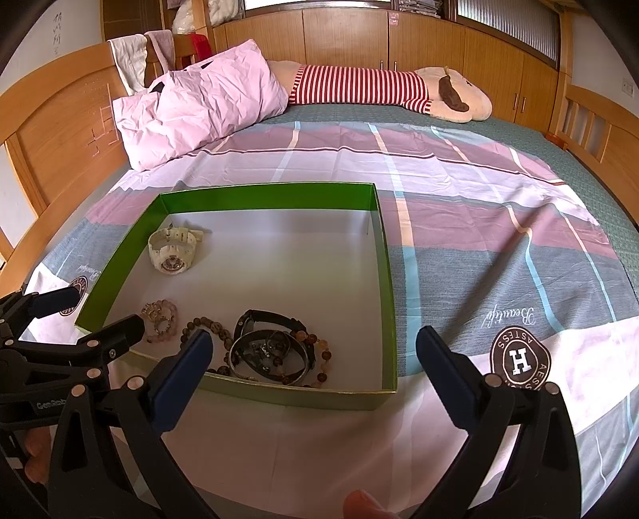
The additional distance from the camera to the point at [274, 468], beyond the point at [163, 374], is three inches.
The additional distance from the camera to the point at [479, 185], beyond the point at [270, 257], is four inches.
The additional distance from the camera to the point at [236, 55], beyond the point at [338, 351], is fourteen inches.
